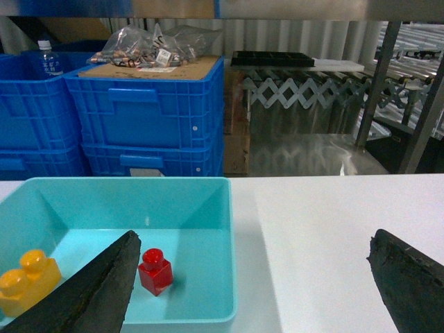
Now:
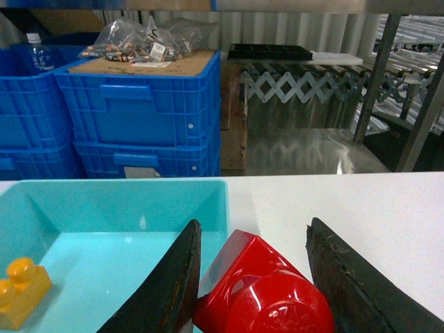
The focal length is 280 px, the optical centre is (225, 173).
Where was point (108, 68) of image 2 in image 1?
[116, 73]
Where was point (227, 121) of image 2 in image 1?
[230, 125]
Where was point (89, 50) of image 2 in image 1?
[97, 56]
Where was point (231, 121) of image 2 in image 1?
[234, 126]
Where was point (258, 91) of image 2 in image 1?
[261, 97]
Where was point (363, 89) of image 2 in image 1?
[365, 95]
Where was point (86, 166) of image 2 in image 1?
[93, 167]
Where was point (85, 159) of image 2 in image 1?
[92, 160]
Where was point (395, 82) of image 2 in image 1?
[396, 88]
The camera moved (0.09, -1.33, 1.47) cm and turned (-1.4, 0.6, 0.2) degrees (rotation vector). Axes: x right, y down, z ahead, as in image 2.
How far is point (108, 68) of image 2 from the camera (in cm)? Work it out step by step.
Same point in image 1: (116, 73)
Lens distortion: small
With the camera's turn undone = (116, 73) rotated by (1.4, -0.6, -0.2) degrees = (111, 65)
Shift in x = 111 - 108 = 3 px, too small to triangulate
Estimated depth ~ 66.9 cm
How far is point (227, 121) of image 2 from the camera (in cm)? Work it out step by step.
Same point in image 1: (230, 125)
Lens distortion: small
With the camera's turn undone = (230, 125) rotated by (1.4, -0.6, -0.2) degrees = (227, 118)
Shift in y = 118 - 121 = -3 px, too small to triangulate
Estimated depth ~ 103.6 cm
